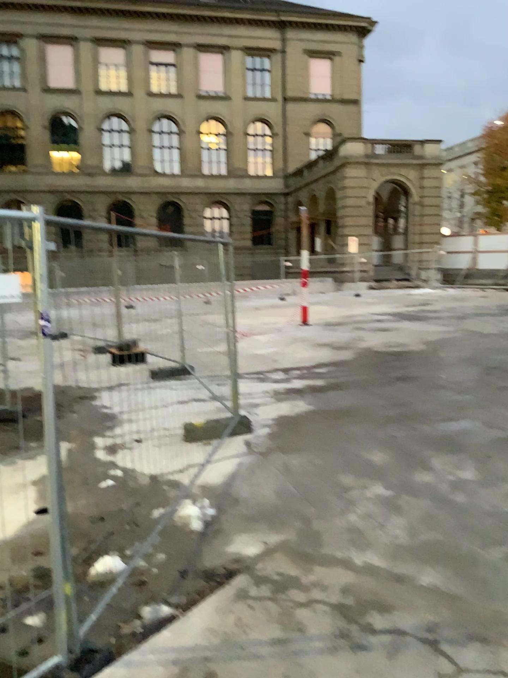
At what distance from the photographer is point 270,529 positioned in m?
3.74

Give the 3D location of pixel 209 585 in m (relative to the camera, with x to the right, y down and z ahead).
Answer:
(-0.24, 1.39, 3.08)

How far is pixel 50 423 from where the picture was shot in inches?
87.1

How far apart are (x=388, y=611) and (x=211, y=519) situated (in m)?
1.55

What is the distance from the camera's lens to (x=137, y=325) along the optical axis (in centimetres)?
315

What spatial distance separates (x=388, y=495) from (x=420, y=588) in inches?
47.5

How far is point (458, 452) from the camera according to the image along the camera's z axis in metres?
4.89

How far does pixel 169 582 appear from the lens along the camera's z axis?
10.3ft

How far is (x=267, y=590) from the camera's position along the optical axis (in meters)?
2.98

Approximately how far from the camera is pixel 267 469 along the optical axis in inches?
189

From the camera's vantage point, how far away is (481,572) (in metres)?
3.09

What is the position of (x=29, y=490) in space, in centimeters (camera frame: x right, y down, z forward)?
(-188, 133, 472)

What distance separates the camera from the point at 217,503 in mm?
4211

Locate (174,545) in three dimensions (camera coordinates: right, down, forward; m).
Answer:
(-0.50, 1.37, 3.60)
